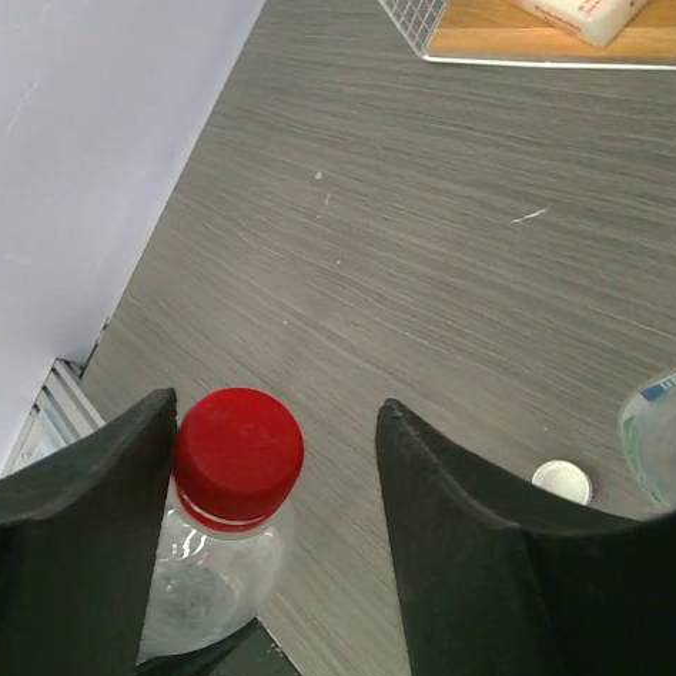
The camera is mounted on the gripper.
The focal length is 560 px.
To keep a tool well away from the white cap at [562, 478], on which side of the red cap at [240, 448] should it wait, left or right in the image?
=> Left
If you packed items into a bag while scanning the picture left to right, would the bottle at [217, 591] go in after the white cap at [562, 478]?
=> No
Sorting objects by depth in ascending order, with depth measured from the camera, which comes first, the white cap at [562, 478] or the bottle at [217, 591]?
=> The bottle
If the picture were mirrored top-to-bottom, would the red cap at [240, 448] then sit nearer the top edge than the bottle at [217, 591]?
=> No
